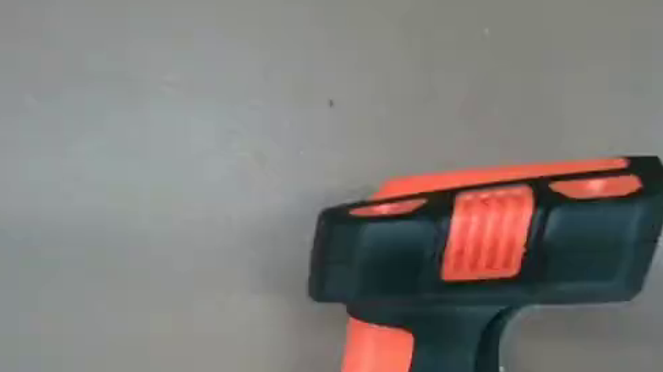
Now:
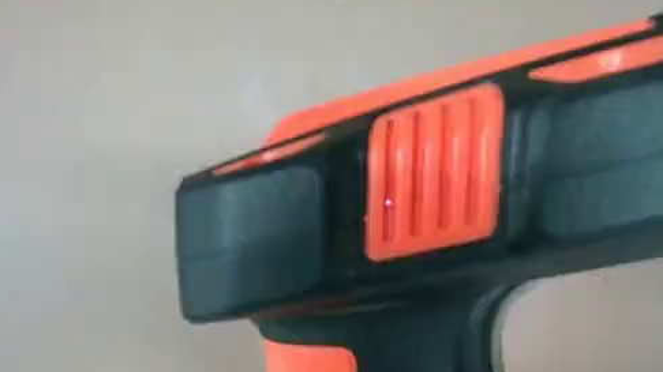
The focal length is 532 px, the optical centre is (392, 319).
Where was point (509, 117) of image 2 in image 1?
moved
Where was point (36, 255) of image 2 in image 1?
out of view
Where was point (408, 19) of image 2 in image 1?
out of view
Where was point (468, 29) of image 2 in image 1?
out of view
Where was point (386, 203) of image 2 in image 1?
moved
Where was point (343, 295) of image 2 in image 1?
moved
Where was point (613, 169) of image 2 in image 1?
moved
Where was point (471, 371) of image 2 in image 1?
moved
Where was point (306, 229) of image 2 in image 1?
moved
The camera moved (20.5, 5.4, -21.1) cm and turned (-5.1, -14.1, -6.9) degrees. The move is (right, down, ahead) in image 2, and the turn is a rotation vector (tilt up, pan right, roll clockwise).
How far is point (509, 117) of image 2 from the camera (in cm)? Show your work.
Same point in image 1: it moved, so can't triangulate
Estimated depth ≈ 7.9 cm
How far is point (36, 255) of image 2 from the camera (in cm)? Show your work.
Same point in image 1: out of view, so can't triangulate
Estimated depth ≈ 46.1 cm
